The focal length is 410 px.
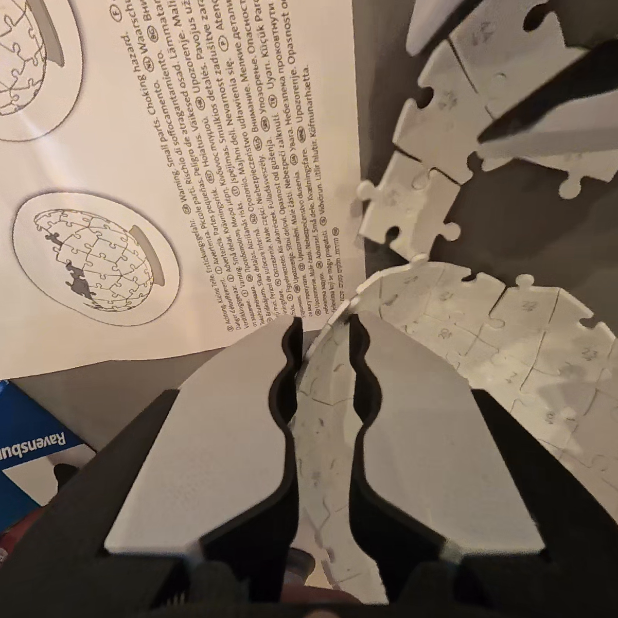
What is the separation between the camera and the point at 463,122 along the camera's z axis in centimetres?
12.2

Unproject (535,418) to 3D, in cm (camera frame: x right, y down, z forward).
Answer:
(8.6, 4.3, 14.9)

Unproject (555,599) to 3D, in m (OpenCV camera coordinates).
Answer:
(0.034, 0.040, 0.051)

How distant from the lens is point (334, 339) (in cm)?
13.2

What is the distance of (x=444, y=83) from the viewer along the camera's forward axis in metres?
0.116

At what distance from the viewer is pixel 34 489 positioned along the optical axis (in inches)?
6.44

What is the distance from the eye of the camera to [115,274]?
0.144 meters

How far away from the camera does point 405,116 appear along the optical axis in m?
0.119

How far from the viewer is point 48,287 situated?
14.7 centimetres

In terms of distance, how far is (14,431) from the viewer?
16.4 centimetres

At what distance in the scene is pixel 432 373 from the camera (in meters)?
0.096

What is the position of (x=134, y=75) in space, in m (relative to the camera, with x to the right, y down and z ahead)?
(-0.043, -0.056, 0.111)
